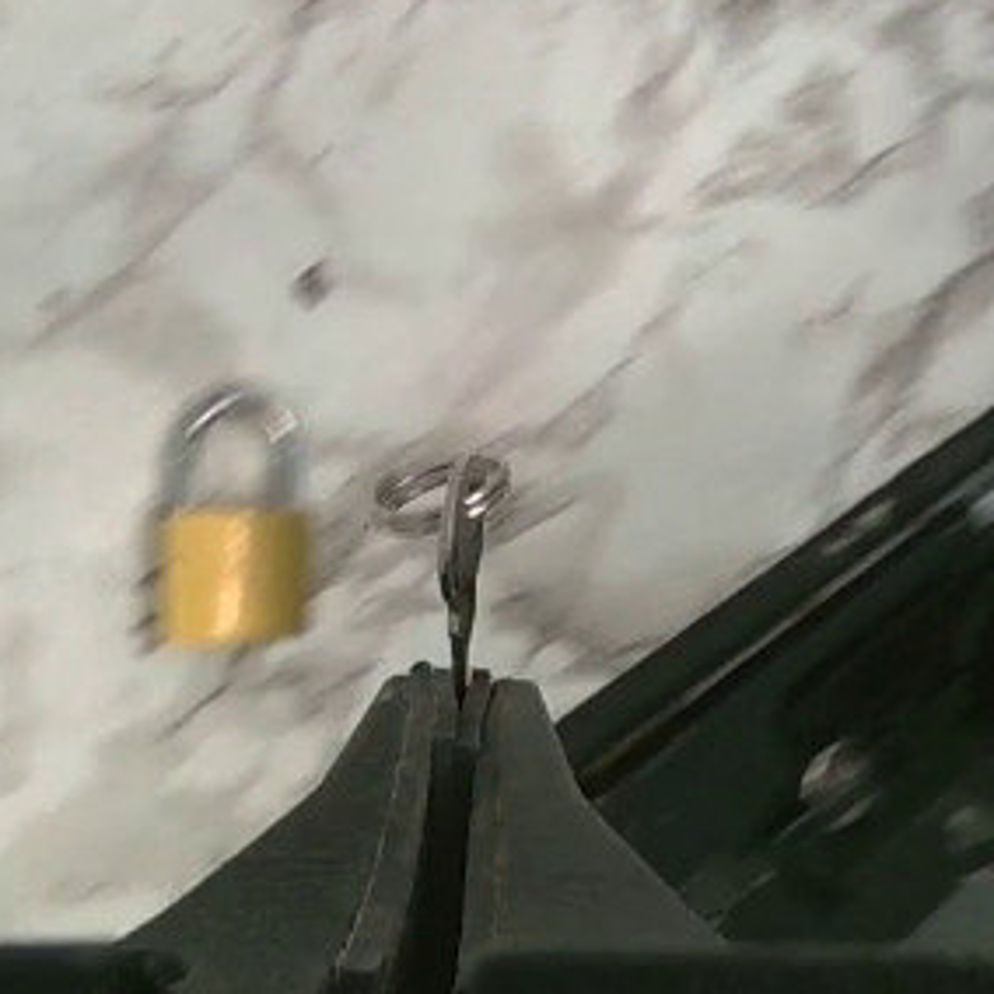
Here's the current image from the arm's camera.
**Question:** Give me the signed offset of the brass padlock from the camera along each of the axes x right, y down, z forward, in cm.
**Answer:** (-6.8, 0.6, 31.2)

